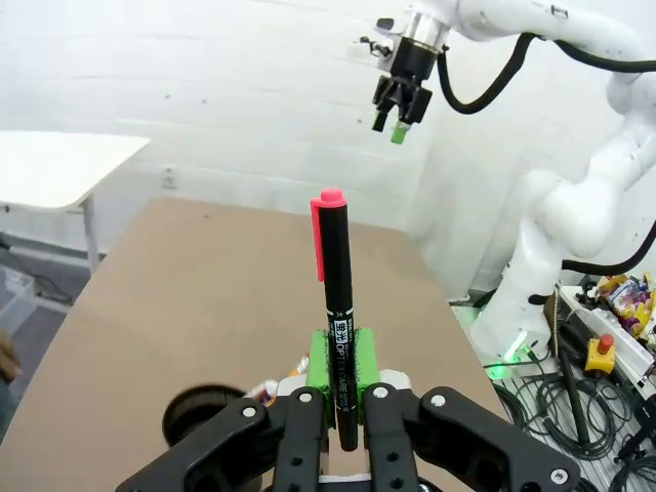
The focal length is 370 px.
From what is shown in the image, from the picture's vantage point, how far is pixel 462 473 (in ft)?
0.287

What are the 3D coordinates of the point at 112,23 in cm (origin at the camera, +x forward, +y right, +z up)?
(123.9, -96.0, 101.8)

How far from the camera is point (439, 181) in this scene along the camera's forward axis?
1769 mm

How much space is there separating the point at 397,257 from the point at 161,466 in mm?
692

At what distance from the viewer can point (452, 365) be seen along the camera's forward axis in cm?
49.3

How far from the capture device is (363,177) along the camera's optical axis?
5.704ft

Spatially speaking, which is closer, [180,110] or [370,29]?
[370,29]

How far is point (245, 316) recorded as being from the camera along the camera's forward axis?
501mm

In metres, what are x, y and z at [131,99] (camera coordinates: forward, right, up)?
(1.438, -0.891, 0.687)

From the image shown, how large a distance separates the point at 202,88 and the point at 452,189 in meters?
1.289

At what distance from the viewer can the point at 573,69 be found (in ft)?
4.831

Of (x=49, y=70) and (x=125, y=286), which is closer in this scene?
(x=125, y=286)

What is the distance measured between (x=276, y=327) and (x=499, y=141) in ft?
5.373

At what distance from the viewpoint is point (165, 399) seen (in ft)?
1.164

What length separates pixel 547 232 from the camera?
0.617 metres

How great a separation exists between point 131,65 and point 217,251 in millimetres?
1302

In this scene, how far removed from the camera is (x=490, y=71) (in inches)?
58.95

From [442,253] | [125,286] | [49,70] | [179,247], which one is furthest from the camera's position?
[442,253]

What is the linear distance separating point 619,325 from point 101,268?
1156 millimetres

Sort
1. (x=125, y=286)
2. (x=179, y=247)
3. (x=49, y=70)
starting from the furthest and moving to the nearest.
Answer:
1. (x=49, y=70)
2. (x=179, y=247)
3. (x=125, y=286)

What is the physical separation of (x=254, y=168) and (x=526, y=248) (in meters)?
1.298

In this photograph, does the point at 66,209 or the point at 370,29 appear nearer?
the point at 66,209

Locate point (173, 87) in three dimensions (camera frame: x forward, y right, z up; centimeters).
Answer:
(143.8, -67.6, 71.9)
